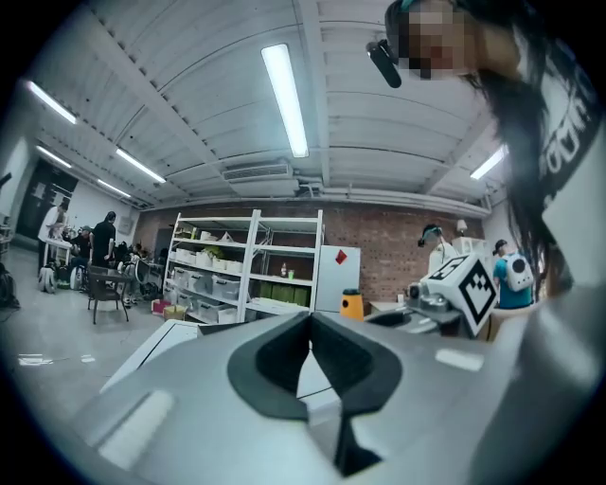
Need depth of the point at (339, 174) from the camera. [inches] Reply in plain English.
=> The distance between the lens and the point at (339, 174) is 95 in.
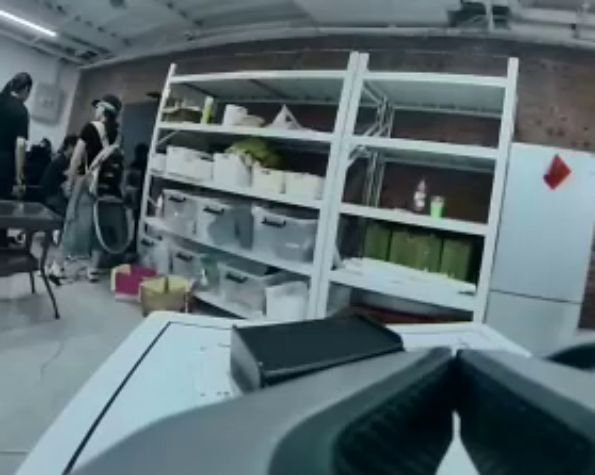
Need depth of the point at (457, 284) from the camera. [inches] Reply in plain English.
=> The distance between the lens and the point at (457, 284) is 67 in.
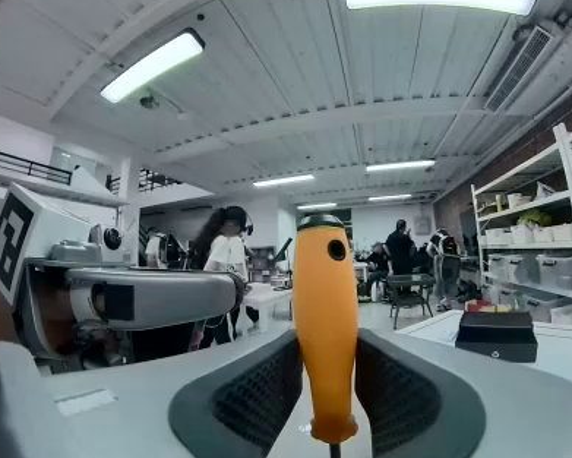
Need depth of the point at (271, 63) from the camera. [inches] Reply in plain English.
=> The distance between the lens and the point at (271, 63) is 73 in.
